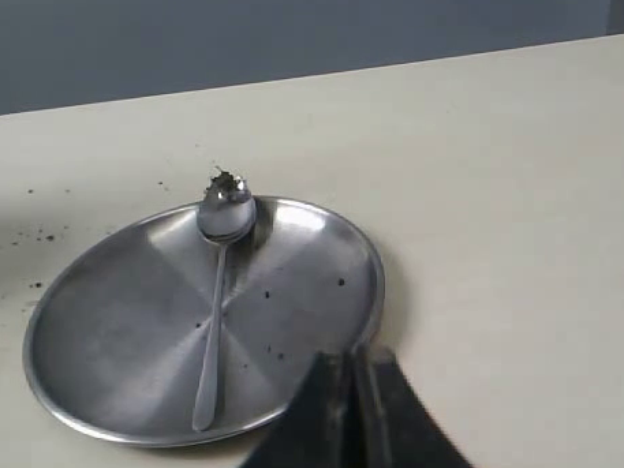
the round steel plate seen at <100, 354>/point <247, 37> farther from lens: point <247, 37>
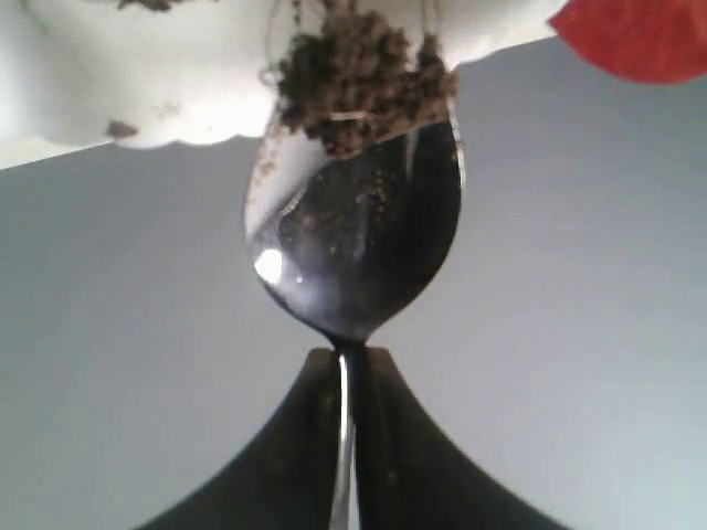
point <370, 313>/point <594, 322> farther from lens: point <594, 322>
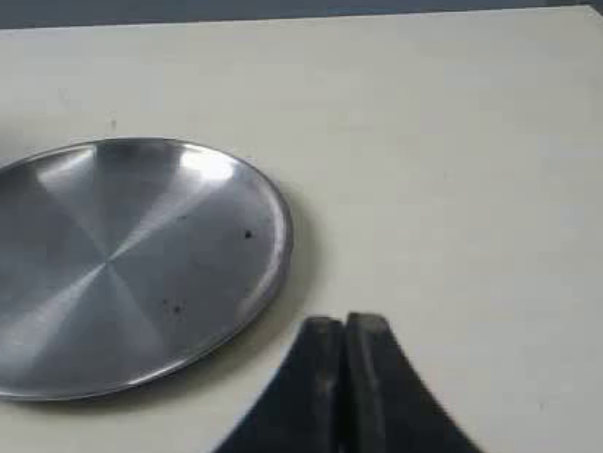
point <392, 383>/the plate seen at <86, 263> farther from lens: plate seen at <86, 263>
